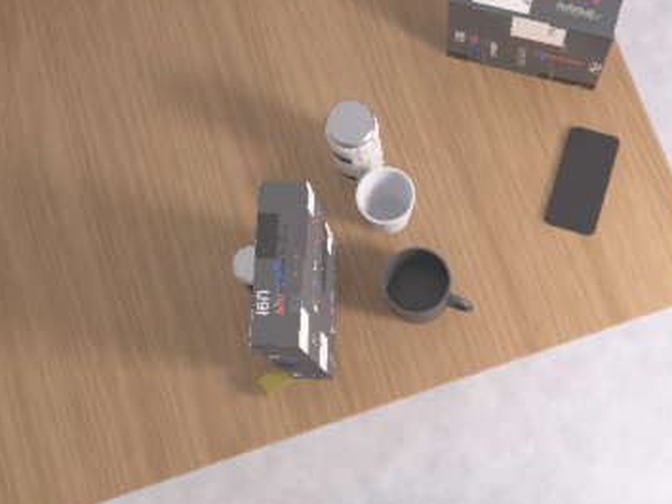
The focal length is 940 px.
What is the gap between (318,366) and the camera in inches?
45.06

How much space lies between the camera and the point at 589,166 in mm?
1310

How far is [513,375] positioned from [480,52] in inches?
34.00

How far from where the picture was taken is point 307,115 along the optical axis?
138.4 centimetres

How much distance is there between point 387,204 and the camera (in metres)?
1.333

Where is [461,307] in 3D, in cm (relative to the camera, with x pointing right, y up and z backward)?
(17.0, -7.5, -126.3)

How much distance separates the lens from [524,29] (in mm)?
1235

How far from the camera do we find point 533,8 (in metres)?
1.213

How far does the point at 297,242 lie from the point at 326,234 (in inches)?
7.12

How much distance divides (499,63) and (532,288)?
331 mm

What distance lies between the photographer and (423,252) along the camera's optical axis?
1.251 m

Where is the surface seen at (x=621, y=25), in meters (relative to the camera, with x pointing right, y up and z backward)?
(0.662, 0.526, -2.147)

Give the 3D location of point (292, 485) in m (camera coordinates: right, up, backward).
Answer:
(-0.091, -0.492, -1.976)

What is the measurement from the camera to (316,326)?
1114mm

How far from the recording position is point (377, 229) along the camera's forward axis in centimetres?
132.0
